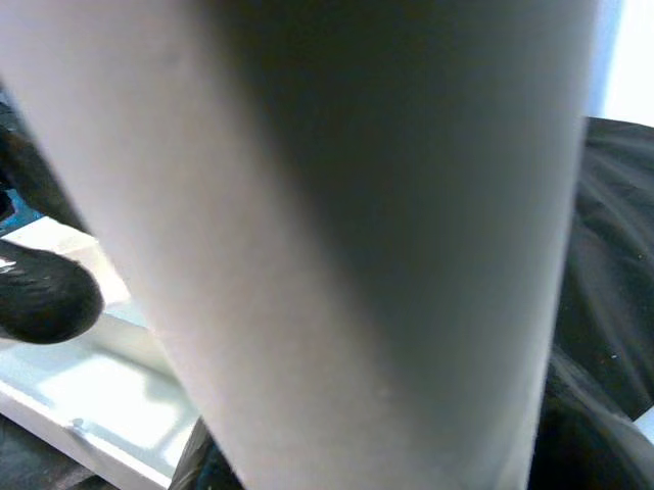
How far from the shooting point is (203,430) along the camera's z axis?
65mm

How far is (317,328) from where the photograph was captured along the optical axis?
0.161 ft

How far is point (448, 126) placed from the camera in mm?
42

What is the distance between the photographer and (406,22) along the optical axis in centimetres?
3.8

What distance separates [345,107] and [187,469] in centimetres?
5.5

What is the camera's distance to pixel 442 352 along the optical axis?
0.168ft

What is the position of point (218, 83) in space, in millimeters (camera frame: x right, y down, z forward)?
(-11, -15, 41)

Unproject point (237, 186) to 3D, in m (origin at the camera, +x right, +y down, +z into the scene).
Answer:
(-0.010, -0.006, 0.044)

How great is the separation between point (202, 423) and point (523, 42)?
6.8cm

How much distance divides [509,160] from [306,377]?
0.035m

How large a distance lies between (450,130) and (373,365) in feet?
0.095

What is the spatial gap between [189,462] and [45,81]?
54mm

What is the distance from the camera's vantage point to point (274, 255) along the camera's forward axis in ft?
0.154

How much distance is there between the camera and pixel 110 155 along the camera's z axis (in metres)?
0.048

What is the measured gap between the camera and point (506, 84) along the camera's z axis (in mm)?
43

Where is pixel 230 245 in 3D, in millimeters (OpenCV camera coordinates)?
(-11, 1, 47)

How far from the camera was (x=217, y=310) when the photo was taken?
5.2 centimetres
